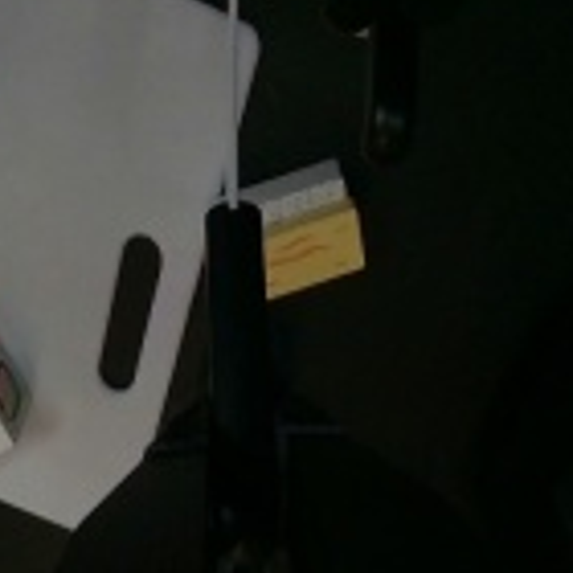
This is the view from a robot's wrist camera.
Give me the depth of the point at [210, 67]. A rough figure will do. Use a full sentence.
The camera's distance to the point at [210, 67] comes out to 315 mm.
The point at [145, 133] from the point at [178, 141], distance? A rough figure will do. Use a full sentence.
Going straight from the point at [145, 133] to the point at [178, 141] covers 17 mm.
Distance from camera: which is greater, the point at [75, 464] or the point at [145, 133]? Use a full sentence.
Of the point at [75, 464] and the point at [145, 133], the more distant from the viewpoint is the point at [75, 464].
